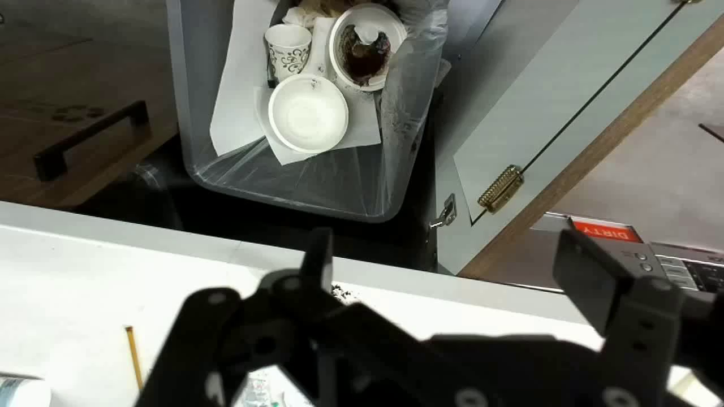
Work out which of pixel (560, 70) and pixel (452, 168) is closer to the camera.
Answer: Pixel (560, 70)
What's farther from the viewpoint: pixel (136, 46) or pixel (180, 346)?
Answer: Pixel (136, 46)
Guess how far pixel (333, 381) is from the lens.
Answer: Roughly 9.9 cm
